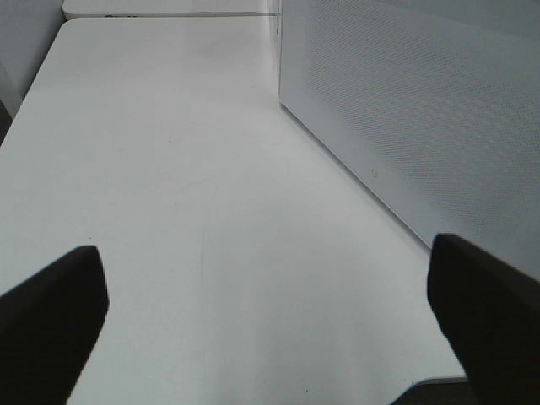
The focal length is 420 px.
Q: Check: the point at (x=489, y=89) nearer than 16 centimeters to camera?
A: No
Q: Quick sanity check: the point at (x=391, y=60) more than 16 centimeters out from the camera?
A: Yes
Q: In terms of distance to the camera, which is greater: the point at (x=495, y=62) or the point at (x=411, y=387)?
A: Farther: the point at (x=411, y=387)
Q: What's the straight distance from the point at (x=494, y=212) over to the point at (x=495, y=62)? Round it.
A: ~11 centimeters
Q: Would the point at (x=353, y=310) be farther from the viewpoint than the point at (x=494, y=212)?
A: Yes
Q: Can you tell how far the point at (x=402, y=159) is from the camera? Round it.
A: 38 centimeters from the camera.
Q: distance from the point at (x=489, y=89) to the point at (x=353, y=310)? Round it.
A: Roughly 21 centimeters.
